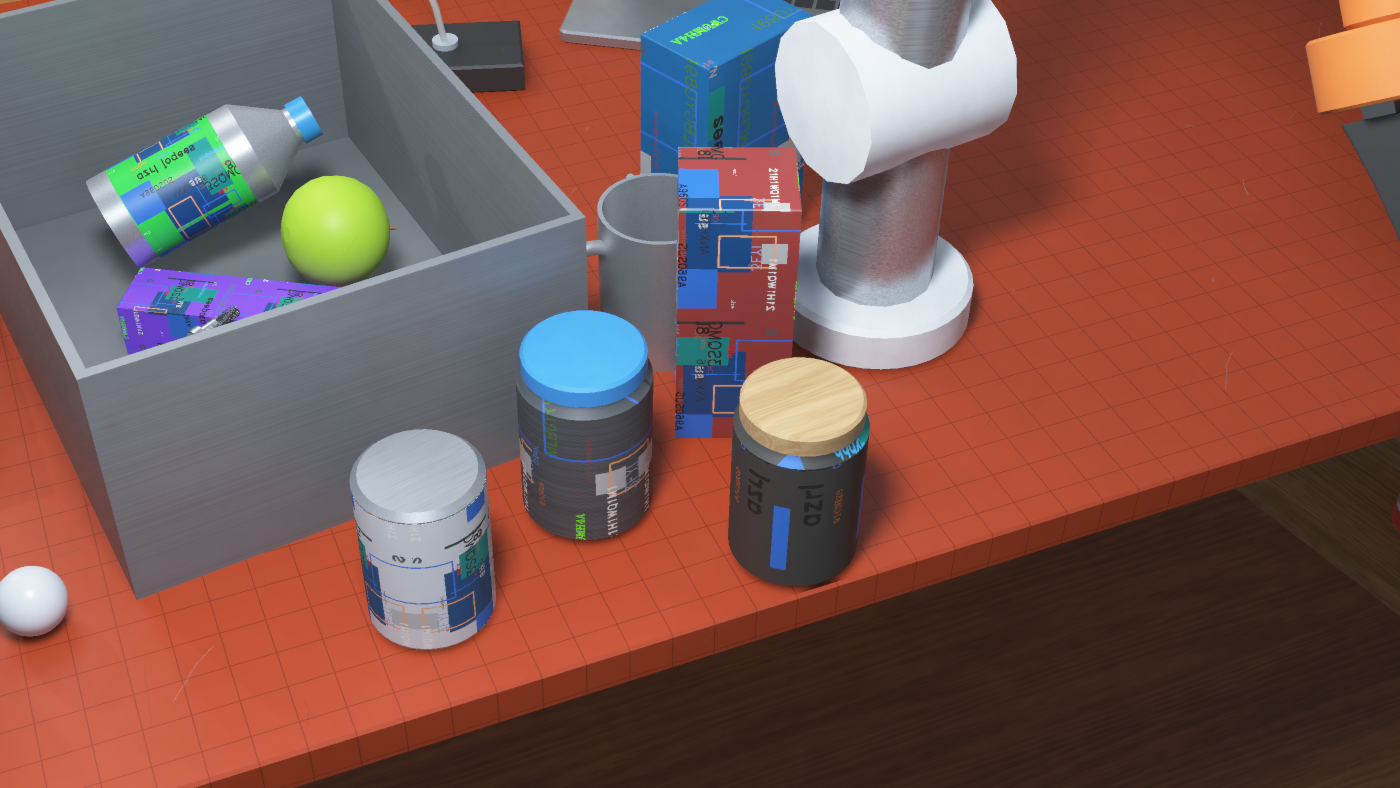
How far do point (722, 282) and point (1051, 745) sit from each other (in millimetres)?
1146

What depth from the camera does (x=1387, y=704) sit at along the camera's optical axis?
6.923 ft

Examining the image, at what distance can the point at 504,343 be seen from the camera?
108.4 centimetres

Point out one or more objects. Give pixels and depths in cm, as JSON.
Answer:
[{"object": "ball", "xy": [32, 601], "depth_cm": 100.5}, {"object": "jar", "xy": [585, 424], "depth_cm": 102.6}]

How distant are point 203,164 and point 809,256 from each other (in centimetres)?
41.5

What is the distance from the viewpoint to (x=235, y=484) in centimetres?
103.9

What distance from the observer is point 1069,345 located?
1247 millimetres

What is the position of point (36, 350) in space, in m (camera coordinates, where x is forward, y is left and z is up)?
(1.093, 0.402, 0.026)

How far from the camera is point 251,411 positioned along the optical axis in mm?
1013

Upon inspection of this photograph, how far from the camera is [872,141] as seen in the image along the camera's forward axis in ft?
3.578

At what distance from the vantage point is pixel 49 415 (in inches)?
45.90

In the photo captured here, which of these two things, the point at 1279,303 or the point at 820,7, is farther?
the point at 820,7

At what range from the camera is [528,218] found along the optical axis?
1124 millimetres

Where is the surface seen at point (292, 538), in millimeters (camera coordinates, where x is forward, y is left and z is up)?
(1088, 246, -87)

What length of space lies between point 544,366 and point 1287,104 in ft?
2.524

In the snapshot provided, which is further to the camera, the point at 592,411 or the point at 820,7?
the point at 820,7

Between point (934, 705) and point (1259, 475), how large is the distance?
965mm

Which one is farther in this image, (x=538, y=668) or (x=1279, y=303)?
(x=1279, y=303)
